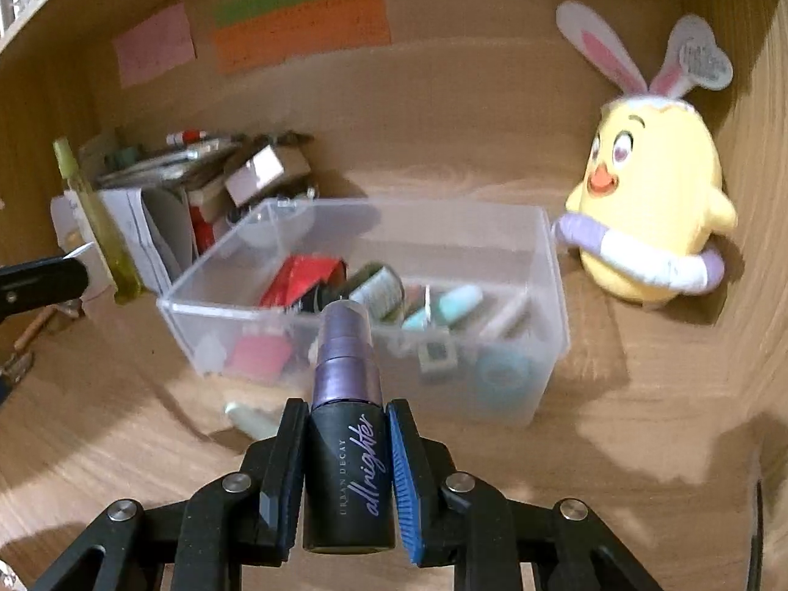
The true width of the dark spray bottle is 2 centimeters.
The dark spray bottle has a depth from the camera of 10 centimeters.
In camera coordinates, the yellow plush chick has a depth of 19 centimeters.
